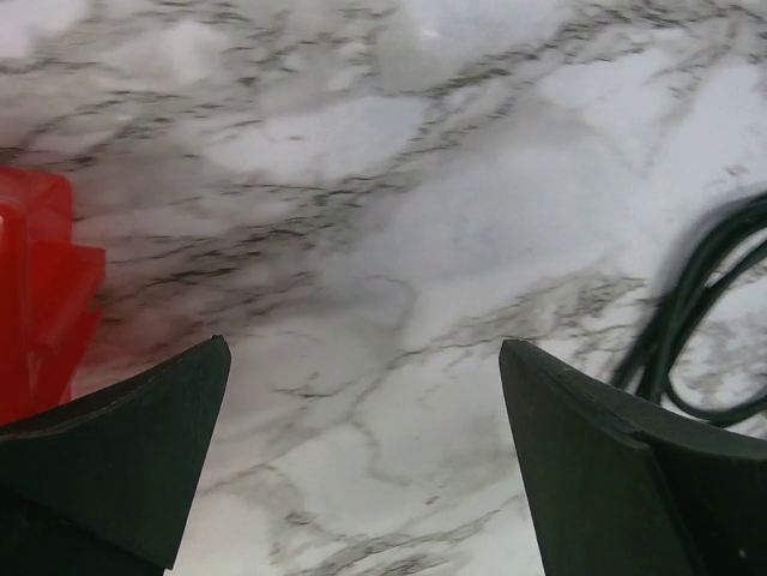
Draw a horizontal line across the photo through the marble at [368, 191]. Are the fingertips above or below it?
Below
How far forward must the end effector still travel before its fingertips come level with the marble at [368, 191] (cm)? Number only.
5.7
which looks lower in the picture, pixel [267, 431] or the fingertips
Pixel [267, 431]
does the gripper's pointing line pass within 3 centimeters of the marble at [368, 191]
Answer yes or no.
Yes
